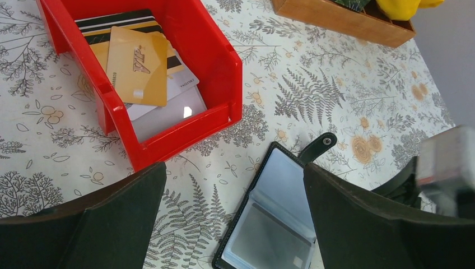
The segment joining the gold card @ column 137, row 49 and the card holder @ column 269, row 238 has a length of 234 millimetres.
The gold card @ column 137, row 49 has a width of 54 millimetres.
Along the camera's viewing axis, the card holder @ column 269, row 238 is 247 millimetres out.
